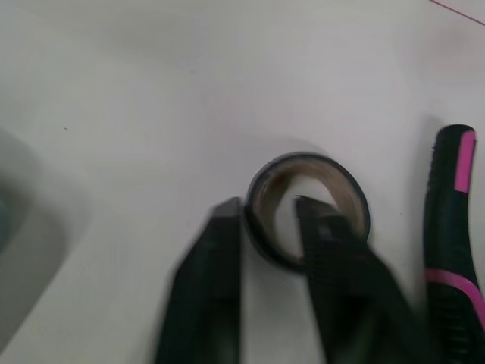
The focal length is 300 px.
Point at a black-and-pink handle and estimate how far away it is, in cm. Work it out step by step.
Position in the image: (449, 227)
Edge pixels: (424, 246), (470, 244)
Size in the image = sqrt((470 - 424)^2 + (246 - 244)^2) = 46 px
Real size ≈ 1.5 cm
Distance from the camera = focal length * real size / size in the image = 300 * 1.5 / 46 = 9.8 cm
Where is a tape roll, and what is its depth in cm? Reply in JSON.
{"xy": [348, 189], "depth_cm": 10.2}
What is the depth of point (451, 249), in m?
0.097
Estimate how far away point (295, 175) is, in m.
0.106
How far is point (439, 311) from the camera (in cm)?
9.2
